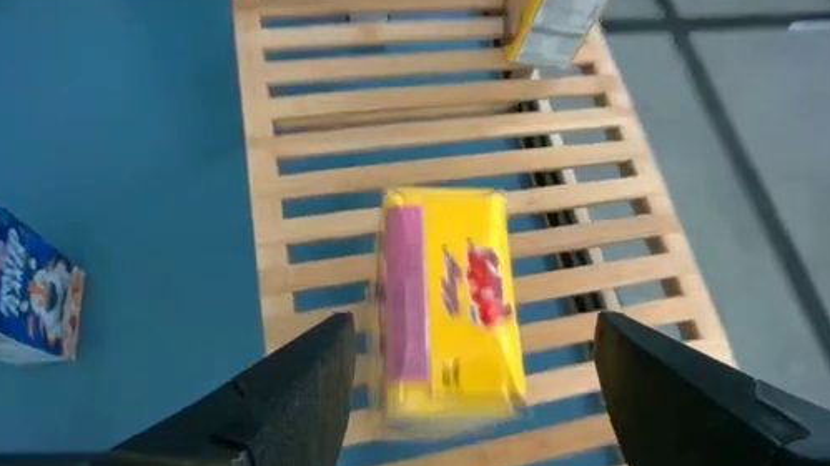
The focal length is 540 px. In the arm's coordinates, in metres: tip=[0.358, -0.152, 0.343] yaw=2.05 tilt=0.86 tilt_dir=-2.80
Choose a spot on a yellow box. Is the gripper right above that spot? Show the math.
Yellow box: pixel (453, 375)
Spot straight below the gripper: (441, 401)
Offset right in the image ≈ 0.003 m
Offset up in the image ≈ 0.008 m
Image right, in the arm's axes = (cos(yaw), sin(yaw)) = (cos(2.05), sin(2.05)) = (-0.461, 0.887)
Image up, in the arm's axes = (-sin(yaw), cos(yaw)) = (-0.887, -0.461)
Move = offset right × image right + offset up × image up = 0.003 × (-0.461, 0.887) + 0.008 × (-0.887, -0.461) = (-0.008, -0.001) m
New position = tip + move = (0.358, -0.152) + (-0.008, -0.001) = (0.350, -0.153) m
Length of the move = √((-0.008)² + (-0.001)²) = 0.008 m
Lined up (within 0.02 m)? 0.008 < 0.02, so yes
